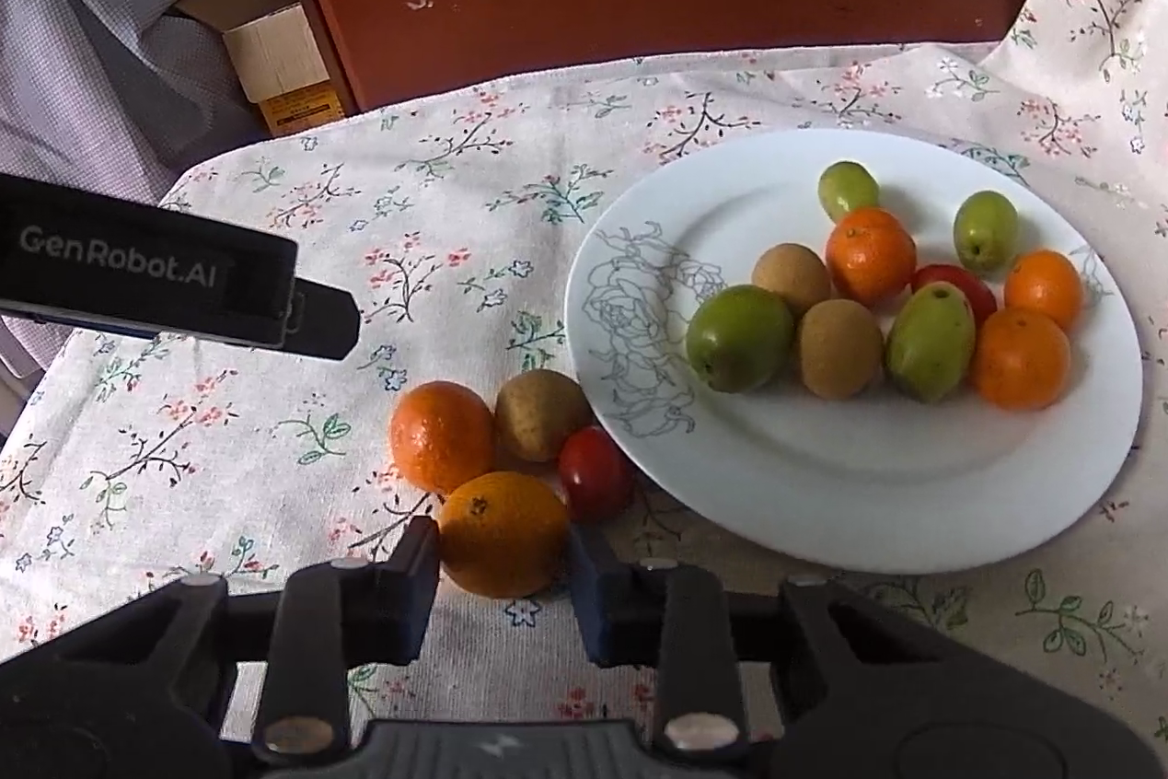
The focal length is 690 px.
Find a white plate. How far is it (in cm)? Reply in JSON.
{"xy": [859, 491], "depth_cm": 16.4}
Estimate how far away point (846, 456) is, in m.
0.17
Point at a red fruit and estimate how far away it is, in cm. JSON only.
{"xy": [594, 472], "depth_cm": 18.3}
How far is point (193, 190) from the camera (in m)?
0.40
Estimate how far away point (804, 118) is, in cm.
28.3
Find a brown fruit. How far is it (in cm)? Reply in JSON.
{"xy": [541, 414], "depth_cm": 19.4}
